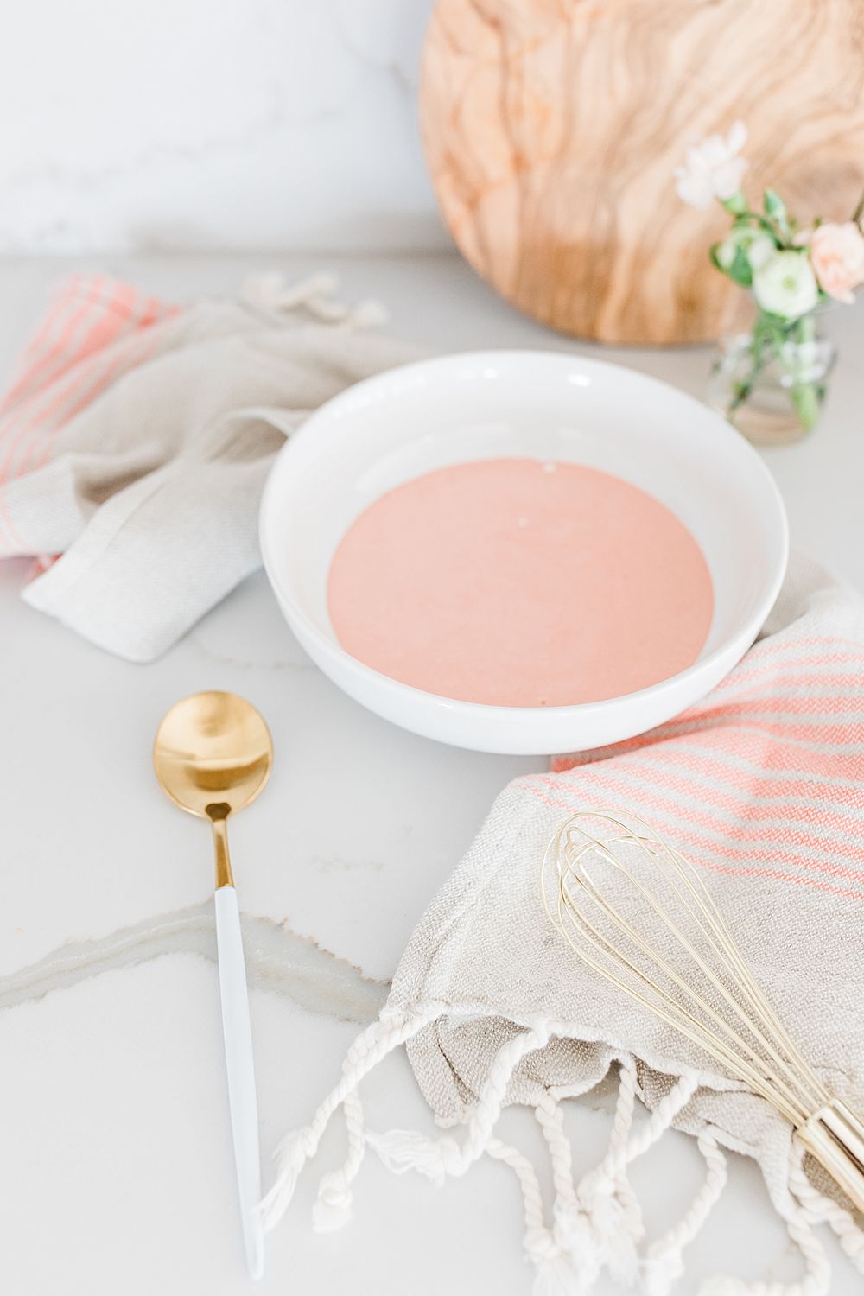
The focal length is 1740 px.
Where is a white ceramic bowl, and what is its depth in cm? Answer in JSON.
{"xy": [536, 429], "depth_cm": 73.5}
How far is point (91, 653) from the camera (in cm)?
68.6
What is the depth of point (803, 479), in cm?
76.1
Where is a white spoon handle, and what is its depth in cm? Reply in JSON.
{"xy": [241, 1073], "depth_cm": 55.0}
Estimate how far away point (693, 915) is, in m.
0.580
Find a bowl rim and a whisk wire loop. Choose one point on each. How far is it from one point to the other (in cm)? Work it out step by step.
Bowl rim: pixel (498, 709), depth ≈ 57.7 cm
Whisk wire loop: pixel (670, 951), depth ≈ 57.5 cm
Difference in the image plane ≈ 9.8 cm
Depth difference = 57.7 - 57.5 = 0.2 cm
Total distance = √(difference in the image plane² + depth difference²) = √(9.8² + 0.2²) = 9.8 cm
